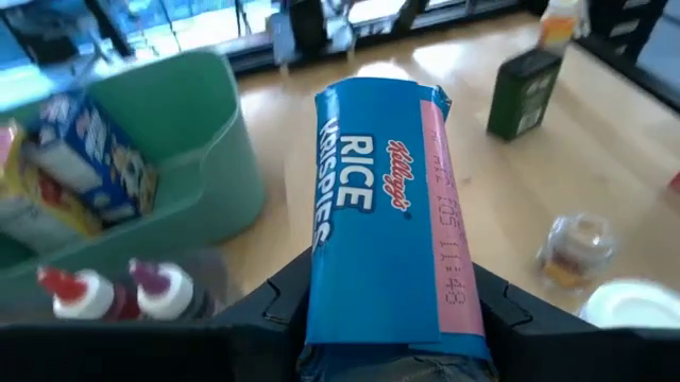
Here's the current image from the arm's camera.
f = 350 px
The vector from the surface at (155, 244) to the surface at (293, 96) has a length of 287 mm.
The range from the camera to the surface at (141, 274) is 185 mm.
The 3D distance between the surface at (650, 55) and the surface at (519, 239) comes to 2202 mm.
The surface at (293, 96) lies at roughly 495 mm from the camera.
